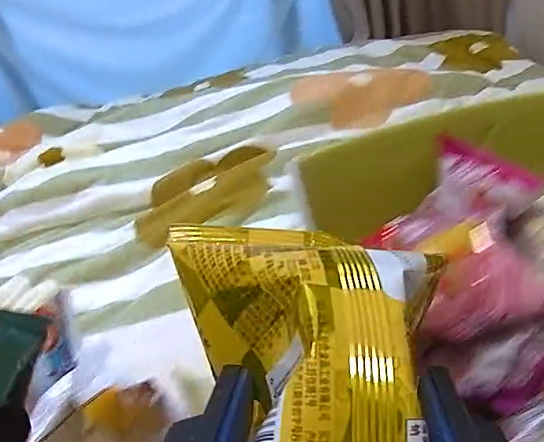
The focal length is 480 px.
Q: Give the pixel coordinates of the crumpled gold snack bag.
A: <321, 351>
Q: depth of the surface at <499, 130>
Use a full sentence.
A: The depth at the surface at <499, 130> is 35.5 cm.
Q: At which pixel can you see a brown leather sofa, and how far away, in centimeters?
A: The camera can't see the brown leather sofa from here.
